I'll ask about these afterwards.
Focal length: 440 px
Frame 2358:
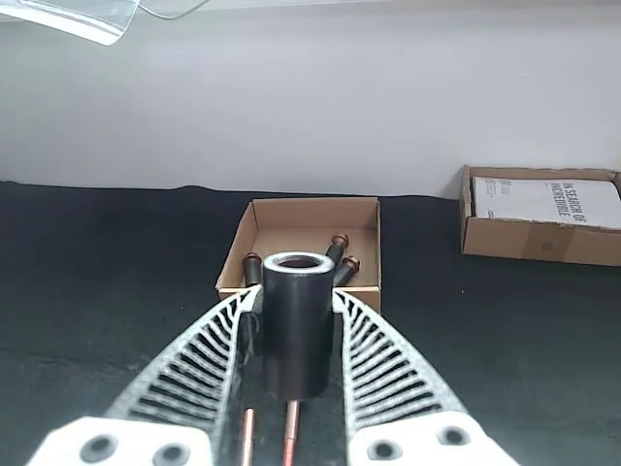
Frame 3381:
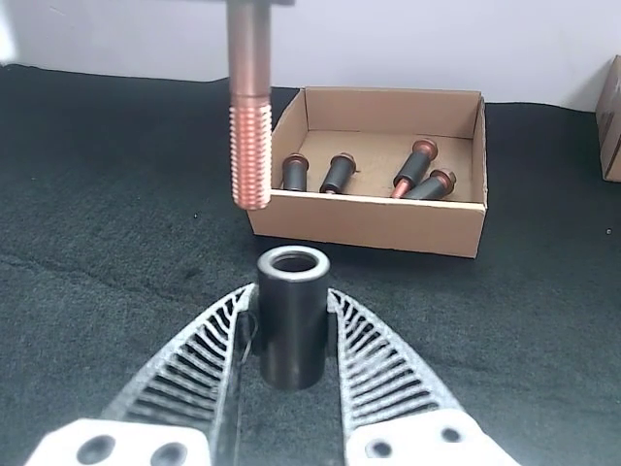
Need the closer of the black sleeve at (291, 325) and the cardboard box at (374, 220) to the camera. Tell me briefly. Closer: the black sleeve
